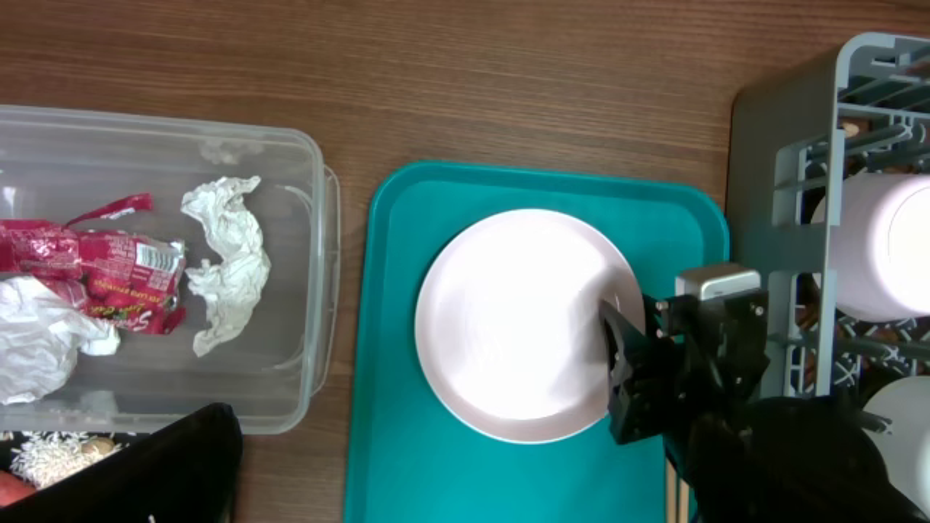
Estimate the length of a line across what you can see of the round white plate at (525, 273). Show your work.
Actual span ~ 18.6 cm
Edges: (477, 430), (572, 218)
Span in pixels = sqrt((572 - 477)**2 + (430 - 218)**2) = 232 px
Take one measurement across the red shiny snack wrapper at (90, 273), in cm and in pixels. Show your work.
Actual span ~ 6.1 cm
Edges: (84, 313), (98, 232)
Span in pixels = sqrt((98 - 84)**2 + (313 - 232)**2) = 82 px
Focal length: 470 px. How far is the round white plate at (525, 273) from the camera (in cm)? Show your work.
Distance from the camera = focal length * actual span / span in pixels = 470 * 18.6 / 232 = 37.7 cm
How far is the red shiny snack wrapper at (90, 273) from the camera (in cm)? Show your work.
Distance from the camera = focal length * actual span / span in pixels = 470 * 6.1 / 82 = 35.0 cm
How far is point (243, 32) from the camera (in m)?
0.389
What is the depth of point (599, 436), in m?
0.400
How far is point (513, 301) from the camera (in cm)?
39.3
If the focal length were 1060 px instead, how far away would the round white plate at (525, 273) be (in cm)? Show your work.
Distance from the camera = focal length * actual span / span in pixels = 1060 * 18.6 / 232 = 85.0 cm
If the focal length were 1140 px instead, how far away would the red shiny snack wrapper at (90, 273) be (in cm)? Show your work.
Distance from the camera = focal length * actual span / span in pixels = 1140 * 6.1 / 82 = 84.8 cm
